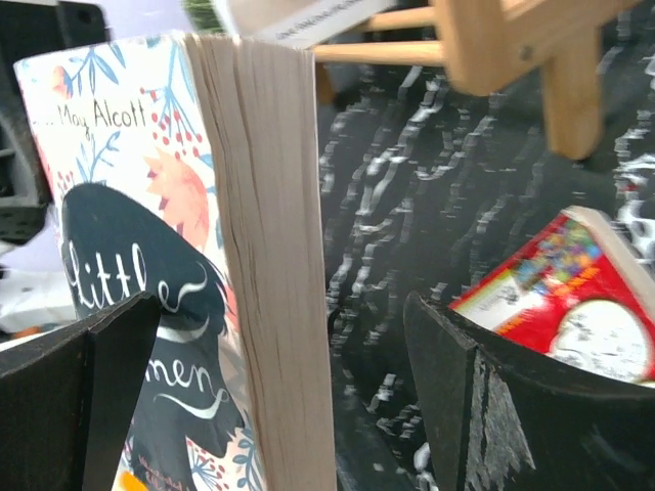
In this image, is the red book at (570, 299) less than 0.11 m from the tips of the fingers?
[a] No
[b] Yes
a

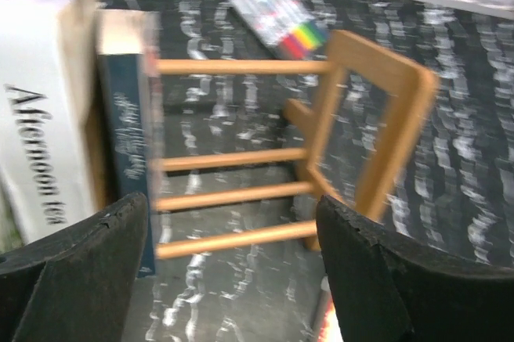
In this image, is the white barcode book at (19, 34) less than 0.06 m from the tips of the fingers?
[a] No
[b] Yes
a

